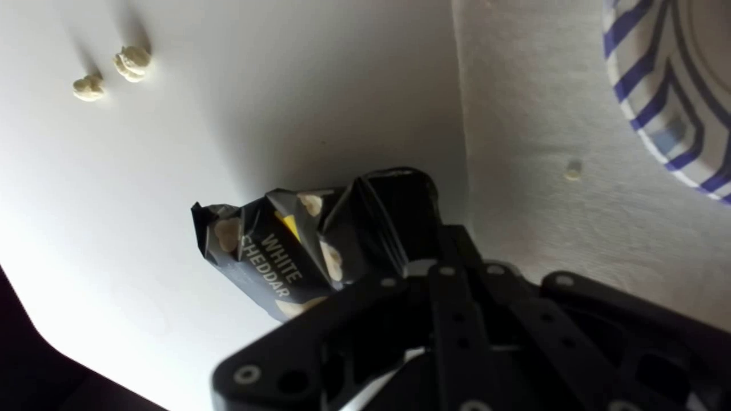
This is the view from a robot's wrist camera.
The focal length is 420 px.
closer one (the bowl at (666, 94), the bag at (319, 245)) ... The bowl.
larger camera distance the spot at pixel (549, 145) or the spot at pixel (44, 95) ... The spot at pixel (44, 95).
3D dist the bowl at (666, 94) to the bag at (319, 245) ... 14.0 cm.
